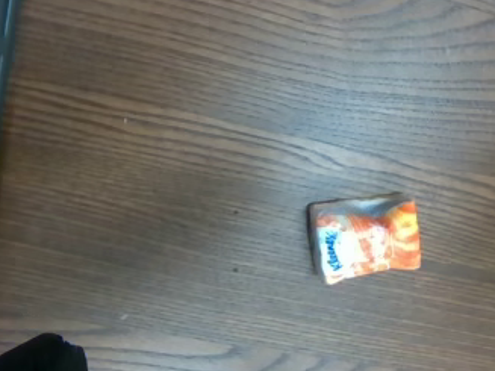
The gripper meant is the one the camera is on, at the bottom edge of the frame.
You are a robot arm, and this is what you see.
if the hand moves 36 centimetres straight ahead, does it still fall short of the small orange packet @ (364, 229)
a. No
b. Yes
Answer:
a
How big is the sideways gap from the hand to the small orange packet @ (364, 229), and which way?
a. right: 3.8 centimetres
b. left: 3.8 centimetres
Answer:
a
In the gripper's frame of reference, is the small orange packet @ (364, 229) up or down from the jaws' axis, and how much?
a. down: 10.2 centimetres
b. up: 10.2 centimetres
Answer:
a
